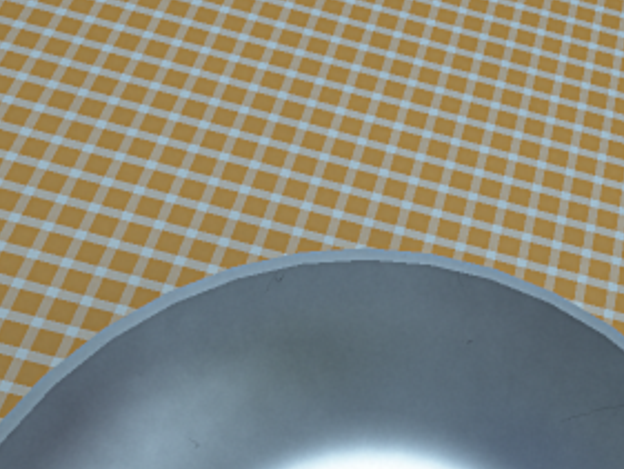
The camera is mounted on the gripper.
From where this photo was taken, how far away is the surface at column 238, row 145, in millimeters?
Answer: 242
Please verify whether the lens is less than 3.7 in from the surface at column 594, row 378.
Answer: no
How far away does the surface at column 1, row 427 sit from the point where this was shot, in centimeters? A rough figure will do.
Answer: 16
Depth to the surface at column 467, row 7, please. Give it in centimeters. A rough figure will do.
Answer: 27
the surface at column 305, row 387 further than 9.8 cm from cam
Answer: yes
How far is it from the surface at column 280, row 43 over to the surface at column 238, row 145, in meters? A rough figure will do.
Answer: 0.04
